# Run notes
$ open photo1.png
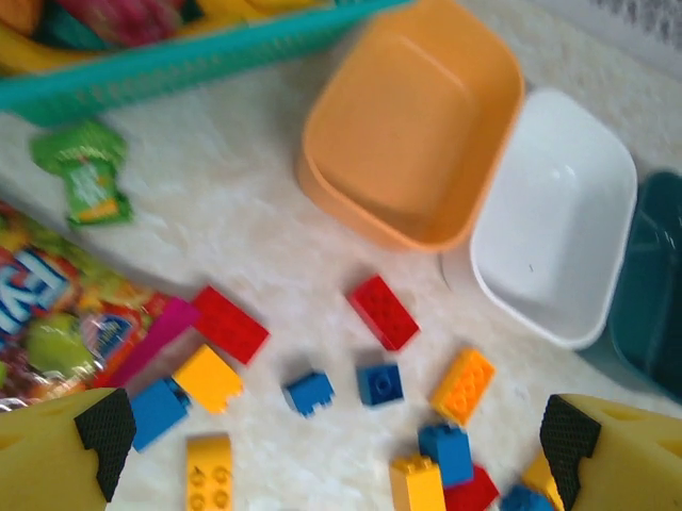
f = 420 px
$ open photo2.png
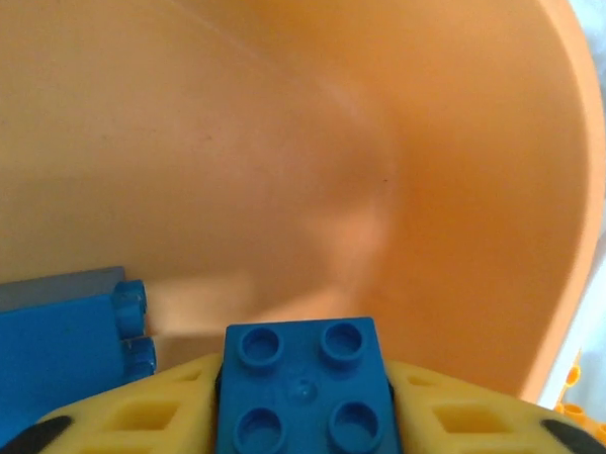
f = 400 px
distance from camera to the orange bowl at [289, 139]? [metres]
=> 0.122 m.
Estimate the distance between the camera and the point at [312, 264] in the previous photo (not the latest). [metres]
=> 0.372 m.
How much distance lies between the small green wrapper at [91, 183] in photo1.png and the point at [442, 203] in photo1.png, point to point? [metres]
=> 0.306 m.
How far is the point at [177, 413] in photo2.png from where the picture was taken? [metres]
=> 0.065 m.
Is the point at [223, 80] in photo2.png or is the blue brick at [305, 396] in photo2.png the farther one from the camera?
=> The point at [223, 80] in photo2.png.
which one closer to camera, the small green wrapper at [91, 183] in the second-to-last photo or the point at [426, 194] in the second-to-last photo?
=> The small green wrapper at [91, 183] in the second-to-last photo.
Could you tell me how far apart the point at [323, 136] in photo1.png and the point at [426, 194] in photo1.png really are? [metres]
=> 0.118 m.
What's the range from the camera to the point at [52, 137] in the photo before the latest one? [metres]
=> 0.304 m.
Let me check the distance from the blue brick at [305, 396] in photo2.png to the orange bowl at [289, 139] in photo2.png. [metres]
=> 0.077 m.
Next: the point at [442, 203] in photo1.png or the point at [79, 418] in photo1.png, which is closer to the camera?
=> The point at [79, 418] in photo1.png.
